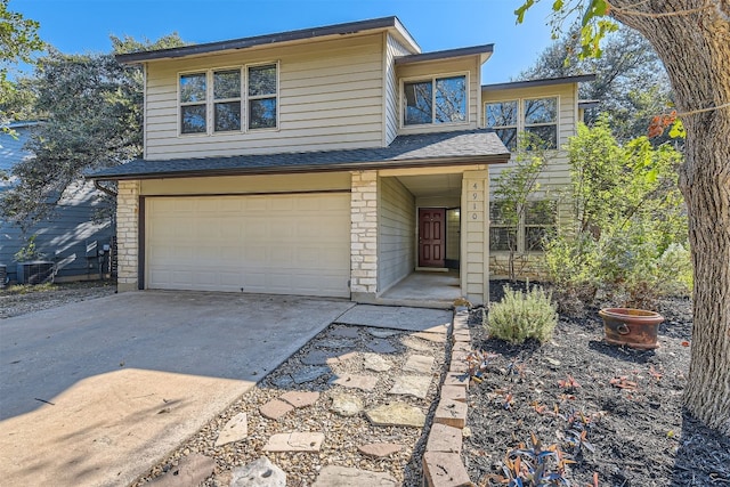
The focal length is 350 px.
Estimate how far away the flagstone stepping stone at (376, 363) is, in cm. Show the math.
Edges: (363, 358), (392, 364)
True span ≈ 29.3 cm
Span in pixels = √((392 − 363)² + (364 − 358)²) = 30 px
Depth = focal length × true span ÷ span in pixels = 350 × 29.3 ÷ 30 = 341.8 cm
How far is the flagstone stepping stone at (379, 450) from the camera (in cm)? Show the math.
Edges: (357, 449), (401, 449)
True span ≈ 26.2 cm
Span in pixels = 401 − 357 = 44 px
Depth = focal length × true span ÷ span in pixels = 350 × 26.2 ÷ 44 = 208.4 cm
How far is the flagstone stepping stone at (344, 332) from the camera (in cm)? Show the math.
Edges: (329, 332), (359, 333)
True span ≈ 38.4 cm
Span in pixels = √((359 − 329)² + (333 − 332)²) = 30 px
Depth = focal length × true span ÷ span in pixels = 350 × 38.4 ÷ 30 = 448.0 cm
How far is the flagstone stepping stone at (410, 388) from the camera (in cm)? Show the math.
Edges: (393, 382), (429, 388)
True span ≈ 30.2 cm
Span in pixels = √((429 − 393)² + (388 − 382)²) = 36 px
Depth = focal length × true span ÷ span in pixels = 350 × 30.2 ÷ 36 = 293.6 cm
